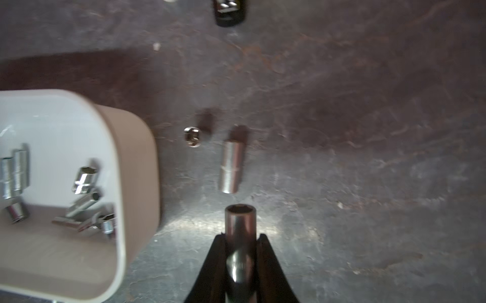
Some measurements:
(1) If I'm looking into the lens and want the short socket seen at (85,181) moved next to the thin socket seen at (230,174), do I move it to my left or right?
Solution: Left
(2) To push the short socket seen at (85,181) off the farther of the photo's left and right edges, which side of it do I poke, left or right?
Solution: Left
